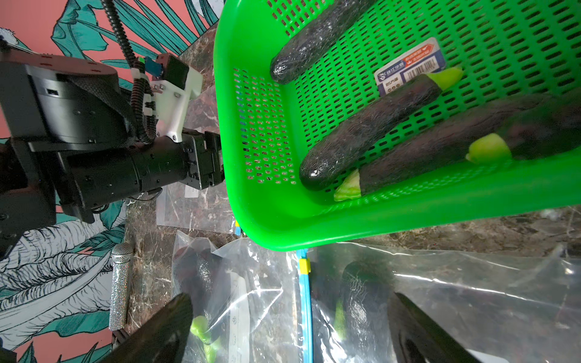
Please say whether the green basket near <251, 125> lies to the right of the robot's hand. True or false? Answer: False
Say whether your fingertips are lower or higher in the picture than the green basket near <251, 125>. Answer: Lower
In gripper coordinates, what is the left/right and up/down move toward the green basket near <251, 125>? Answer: Left: 0.043m; up: 0.043m
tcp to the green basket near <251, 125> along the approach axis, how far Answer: 0.170m
